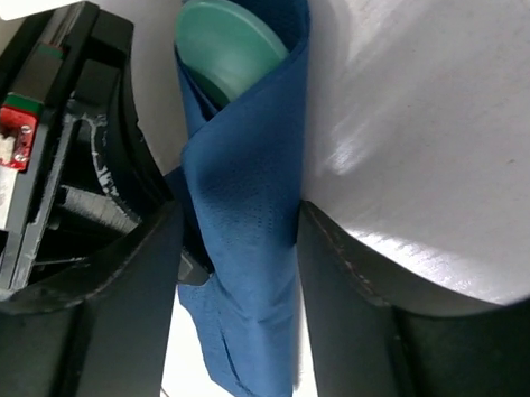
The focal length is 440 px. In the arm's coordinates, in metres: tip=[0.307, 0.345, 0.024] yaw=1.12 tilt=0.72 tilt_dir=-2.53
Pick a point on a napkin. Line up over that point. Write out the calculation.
Napkin: pixel (247, 212)
Going straight down, the gripper lands at: (238, 213)
Error right in the image ≈ 0.004 m
Error up in the image ≈ 0.002 m
Image right, in the arm's axes = (cos(yaw), sin(yaw)) = (cos(1.12), sin(1.12)) = (0.436, 0.900)
Image up, in the arm's axes = (-sin(yaw), cos(yaw)) = (-0.900, 0.436)
Move = error right × image right + error up × image up = 0.004 × (0.436, 0.900) + 0.002 × (-0.900, 0.436) = (0.000, 0.004) m
New position = tip + move = (0.307, 0.345) + (0.000, 0.004) = (0.307, 0.349) m
Distance to move = √(0.000² + 0.004²) = 0.004 m
Lined up before the move (within 0.02 m)? 0.004 < 0.02, so yes
